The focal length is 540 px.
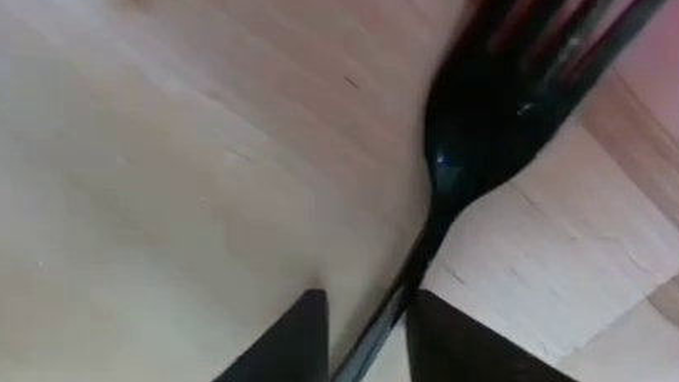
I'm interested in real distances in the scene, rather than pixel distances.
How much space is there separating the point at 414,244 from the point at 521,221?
19 millimetres

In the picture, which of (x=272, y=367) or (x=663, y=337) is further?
(x=663, y=337)

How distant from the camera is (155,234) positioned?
9.4cm

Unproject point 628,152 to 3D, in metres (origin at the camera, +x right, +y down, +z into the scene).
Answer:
(0.049, -0.006, 0.093)

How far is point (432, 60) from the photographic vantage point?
86 millimetres

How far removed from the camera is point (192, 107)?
8.6 centimetres

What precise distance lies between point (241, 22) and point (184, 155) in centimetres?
2.3

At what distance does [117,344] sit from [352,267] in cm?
4.8

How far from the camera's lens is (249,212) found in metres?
0.09

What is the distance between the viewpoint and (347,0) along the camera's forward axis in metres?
0.08

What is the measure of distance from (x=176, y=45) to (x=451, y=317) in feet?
0.20

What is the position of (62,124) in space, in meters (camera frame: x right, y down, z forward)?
(-0.044, -0.011, 0.086)

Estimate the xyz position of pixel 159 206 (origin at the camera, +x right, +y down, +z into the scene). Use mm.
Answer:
(-31, 3, 92)

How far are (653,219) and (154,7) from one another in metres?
0.09

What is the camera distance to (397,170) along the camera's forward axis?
0.09 meters

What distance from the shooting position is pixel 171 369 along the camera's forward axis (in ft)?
0.34

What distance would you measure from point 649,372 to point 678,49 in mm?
63

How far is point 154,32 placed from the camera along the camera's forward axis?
0.269ft

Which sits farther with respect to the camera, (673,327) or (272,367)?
(673,327)

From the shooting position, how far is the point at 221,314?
100 mm
